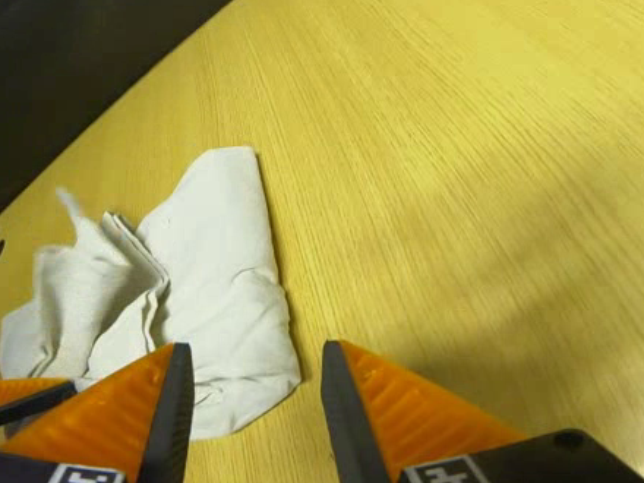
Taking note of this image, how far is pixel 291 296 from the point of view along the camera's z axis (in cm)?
29.6

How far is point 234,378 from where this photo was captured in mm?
268

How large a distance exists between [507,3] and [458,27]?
0.144 ft

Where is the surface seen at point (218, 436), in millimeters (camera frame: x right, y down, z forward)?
(-57, 141, 265)

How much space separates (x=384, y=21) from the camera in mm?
357

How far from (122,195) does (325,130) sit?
10.76 inches

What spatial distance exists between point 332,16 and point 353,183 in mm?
226

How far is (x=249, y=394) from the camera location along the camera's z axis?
25.8cm

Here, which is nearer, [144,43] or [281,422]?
[281,422]

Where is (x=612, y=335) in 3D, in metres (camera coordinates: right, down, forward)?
(0.127, 0.053, 0.174)

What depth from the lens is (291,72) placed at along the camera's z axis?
0.402m

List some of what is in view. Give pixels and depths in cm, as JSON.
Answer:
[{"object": "trousers", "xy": [183, 290], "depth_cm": 32.9}]

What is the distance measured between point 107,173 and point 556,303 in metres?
0.525

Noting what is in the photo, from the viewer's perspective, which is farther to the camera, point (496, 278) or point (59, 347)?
point (59, 347)

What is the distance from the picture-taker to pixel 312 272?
0.962ft

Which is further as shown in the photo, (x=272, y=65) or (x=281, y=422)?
(x=272, y=65)

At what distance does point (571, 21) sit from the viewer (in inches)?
9.72

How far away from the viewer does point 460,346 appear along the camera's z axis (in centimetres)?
21.8
